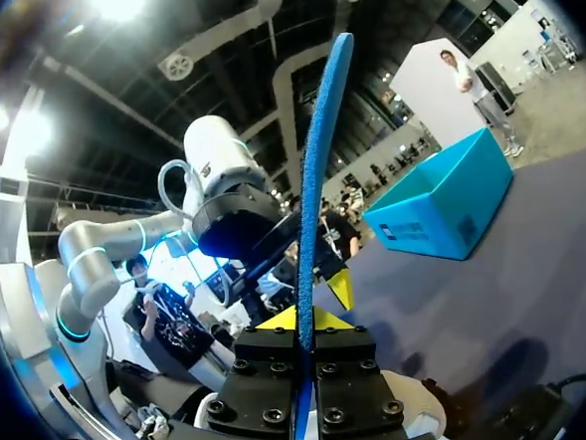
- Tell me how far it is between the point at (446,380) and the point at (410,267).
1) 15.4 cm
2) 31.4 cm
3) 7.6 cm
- 2
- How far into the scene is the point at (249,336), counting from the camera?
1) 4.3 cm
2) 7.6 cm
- 2
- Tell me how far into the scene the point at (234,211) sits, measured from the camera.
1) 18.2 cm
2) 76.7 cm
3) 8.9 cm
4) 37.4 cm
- 1
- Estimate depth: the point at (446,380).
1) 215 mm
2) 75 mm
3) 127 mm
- 3
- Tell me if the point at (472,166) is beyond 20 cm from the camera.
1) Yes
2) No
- 1
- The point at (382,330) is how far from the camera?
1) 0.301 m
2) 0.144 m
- 1
